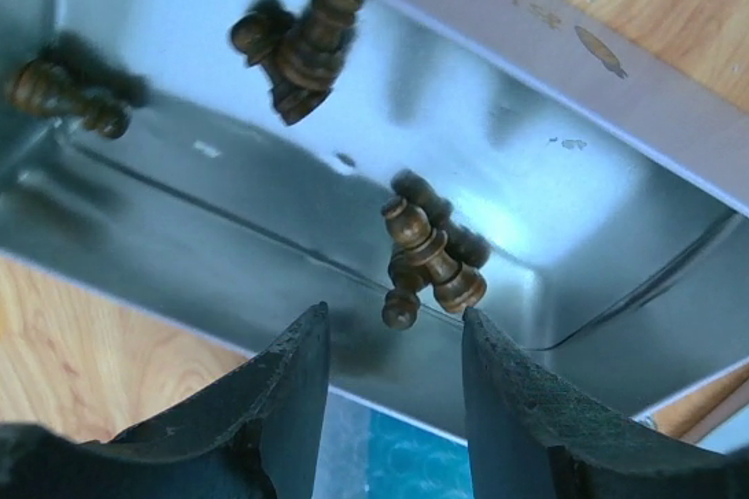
the dark brown pawn @ (x=45, y=93) L-R distance from jaws - Left 95 mm.
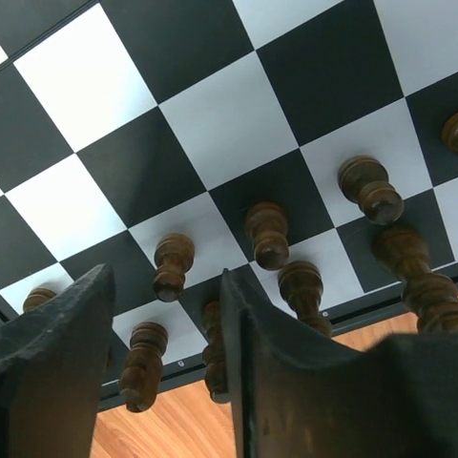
the board @ (x=69, y=128) L-R distance from jaws - Left 34 mm.
